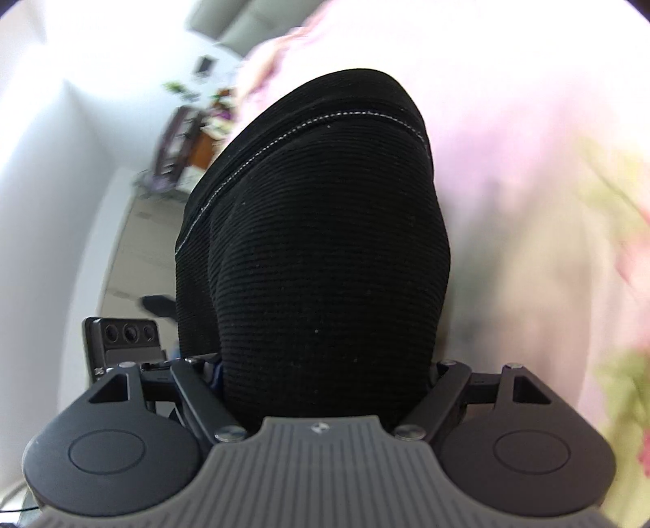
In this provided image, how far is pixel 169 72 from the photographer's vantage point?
4.866 feet

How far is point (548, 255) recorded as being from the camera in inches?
5.45

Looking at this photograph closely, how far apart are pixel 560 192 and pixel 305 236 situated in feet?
0.530

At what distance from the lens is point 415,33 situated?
11.30 inches

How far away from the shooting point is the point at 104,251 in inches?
101.66

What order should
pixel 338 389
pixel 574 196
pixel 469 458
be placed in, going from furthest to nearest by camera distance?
1. pixel 574 196
2. pixel 338 389
3. pixel 469 458

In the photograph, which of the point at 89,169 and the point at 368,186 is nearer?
the point at 368,186

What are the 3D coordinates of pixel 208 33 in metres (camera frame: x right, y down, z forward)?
(-0.597, -1.221, 1.077)

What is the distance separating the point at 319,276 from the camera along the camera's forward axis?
0.087 metres

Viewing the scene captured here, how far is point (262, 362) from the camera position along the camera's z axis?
8.6cm

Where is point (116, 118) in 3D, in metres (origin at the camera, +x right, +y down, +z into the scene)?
(-1.880, -1.394, 1.947)

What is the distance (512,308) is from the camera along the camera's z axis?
15.0 cm

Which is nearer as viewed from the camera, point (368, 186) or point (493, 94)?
point (368, 186)

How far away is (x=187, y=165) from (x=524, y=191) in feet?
7.277

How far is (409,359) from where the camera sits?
3.43 inches

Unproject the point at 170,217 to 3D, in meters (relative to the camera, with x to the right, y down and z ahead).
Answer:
(-1.791, -0.653, 3.088)

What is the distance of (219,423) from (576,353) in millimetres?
162

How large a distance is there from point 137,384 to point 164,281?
10.895 ft

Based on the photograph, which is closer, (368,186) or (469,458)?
(469,458)

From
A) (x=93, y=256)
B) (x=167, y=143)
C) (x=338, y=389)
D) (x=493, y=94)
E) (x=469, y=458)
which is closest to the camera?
(x=469, y=458)

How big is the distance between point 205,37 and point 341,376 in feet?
6.264

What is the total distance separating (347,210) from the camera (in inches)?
3.55

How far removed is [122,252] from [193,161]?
1.606 metres
